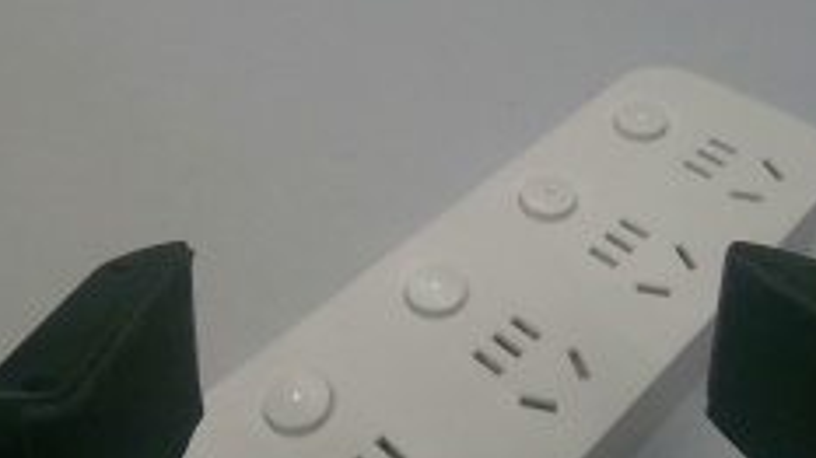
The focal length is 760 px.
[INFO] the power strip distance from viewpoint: 157 millimeters
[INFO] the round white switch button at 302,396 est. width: 14 millimeters
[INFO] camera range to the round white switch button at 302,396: 162 millimeters
